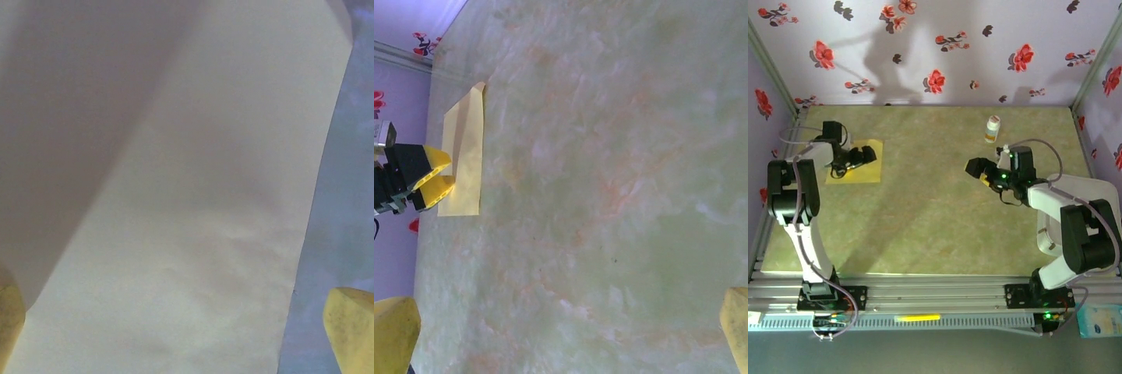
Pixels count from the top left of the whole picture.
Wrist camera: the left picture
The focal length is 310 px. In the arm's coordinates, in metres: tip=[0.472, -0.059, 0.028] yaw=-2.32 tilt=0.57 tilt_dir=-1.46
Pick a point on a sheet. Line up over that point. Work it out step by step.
Sheet: at (175, 195)
Where the gripper would land: (155, 267)
Offset right in the image ~ 0.007 m
Offset up in the image ~ 0.026 m
Image right, in the arm's axes = (cos(yaw), sin(yaw)) = (cos(-2.32), sin(-2.32)) = (-0.681, -0.732)
Image up, in the arm's axes = (-sin(yaw), cos(yaw)) = (0.732, -0.681)
Move = offset right * image right + offset up * image up = 0.007 * (-0.681, -0.732) + 0.026 * (0.732, -0.681) = (0.014, -0.023) m
Target = tip + move = (0.472, -0.059) + (0.014, -0.023) = (0.486, -0.082) m
Distance to move = sqrt(0.014**2 + (-0.023)**2) = 0.027 m
Lined up already (within 0.02 m)? 0.027 >= 0.02, so no
